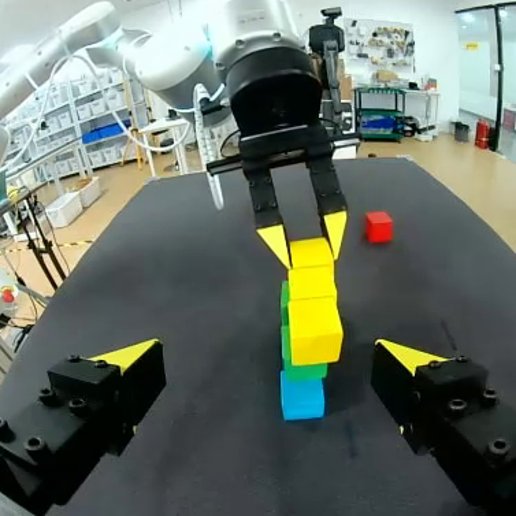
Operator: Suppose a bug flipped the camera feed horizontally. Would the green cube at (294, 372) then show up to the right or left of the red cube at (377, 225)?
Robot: right
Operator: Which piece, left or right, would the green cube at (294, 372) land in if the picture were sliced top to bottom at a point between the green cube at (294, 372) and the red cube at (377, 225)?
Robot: left
